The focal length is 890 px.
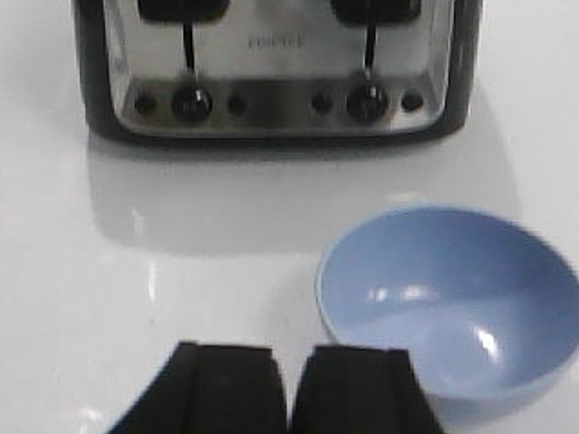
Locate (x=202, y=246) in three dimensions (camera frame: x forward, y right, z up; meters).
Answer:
(0.539, -0.053, -0.018)

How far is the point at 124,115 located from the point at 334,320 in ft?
0.690

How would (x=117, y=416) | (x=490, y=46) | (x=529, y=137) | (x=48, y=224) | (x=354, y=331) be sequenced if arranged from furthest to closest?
(x=490, y=46)
(x=529, y=137)
(x=48, y=224)
(x=354, y=331)
(x=117, y=416)

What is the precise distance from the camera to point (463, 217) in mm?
487

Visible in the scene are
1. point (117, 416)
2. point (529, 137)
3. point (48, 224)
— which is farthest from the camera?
point (529, 137)

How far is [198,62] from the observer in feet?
1.835

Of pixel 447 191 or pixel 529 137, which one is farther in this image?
pixel 529 137

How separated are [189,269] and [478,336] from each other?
0.557ft

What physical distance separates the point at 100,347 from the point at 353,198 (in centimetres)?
19.0

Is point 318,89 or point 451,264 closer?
point 451,264

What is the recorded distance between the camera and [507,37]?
73.2cm

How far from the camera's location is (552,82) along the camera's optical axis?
0.680 meters

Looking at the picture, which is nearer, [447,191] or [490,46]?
[447,191]

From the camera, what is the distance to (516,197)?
577 millimetres

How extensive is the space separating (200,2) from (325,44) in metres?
0.082

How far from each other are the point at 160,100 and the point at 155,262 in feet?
0.364

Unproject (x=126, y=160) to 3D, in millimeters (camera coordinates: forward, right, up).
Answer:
(604, -111, 38)

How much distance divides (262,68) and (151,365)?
20.4 centimetres

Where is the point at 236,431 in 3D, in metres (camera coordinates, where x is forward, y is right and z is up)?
(0.096, -0.006, -0.023)

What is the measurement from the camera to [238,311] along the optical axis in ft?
1.636

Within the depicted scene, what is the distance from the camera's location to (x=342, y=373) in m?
0.108

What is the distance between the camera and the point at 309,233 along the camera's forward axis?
549mm

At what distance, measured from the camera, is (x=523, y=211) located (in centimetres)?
56.7
